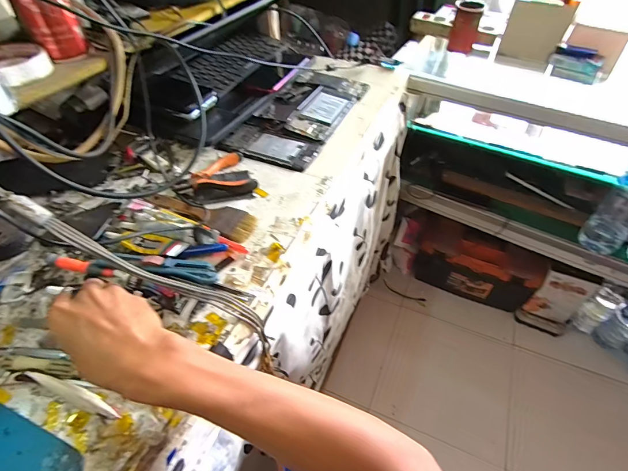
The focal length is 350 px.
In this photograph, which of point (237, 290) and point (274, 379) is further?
point (237, 290)

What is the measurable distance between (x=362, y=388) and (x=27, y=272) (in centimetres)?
99.4

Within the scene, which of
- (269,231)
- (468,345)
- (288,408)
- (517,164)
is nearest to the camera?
(288,408)

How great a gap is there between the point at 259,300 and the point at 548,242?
87.8 centimetres

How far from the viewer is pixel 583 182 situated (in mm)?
1074

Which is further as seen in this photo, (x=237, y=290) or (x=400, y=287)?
(x=400, y=287)

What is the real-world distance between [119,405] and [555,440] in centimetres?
142.5

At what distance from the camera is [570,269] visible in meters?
1.125

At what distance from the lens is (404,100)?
77.9 cm

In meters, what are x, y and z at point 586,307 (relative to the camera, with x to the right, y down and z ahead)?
(0.967, 0.255, 1.240)

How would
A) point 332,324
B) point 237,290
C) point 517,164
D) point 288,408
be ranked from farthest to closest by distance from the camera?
point 517,164 > point 332,324 > point 237,290 > point 288,408

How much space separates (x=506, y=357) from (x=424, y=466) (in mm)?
1162

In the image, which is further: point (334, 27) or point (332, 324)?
point (334, 27)

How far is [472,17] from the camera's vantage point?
2.823 ft

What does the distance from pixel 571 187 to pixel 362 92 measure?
32.44 inches

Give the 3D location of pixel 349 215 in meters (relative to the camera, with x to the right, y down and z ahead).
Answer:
(0.065, -0.036, 0.639)

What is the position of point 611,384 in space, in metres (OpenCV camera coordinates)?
(1.003, 0.503, 1.179)

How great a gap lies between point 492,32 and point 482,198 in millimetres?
453

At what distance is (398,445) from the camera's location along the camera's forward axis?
29.0 cm

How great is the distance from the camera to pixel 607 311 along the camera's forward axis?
3.908ft

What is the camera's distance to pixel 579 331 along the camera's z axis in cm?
125.7

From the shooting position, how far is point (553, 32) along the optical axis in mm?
858

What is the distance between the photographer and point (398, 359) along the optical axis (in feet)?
4.019
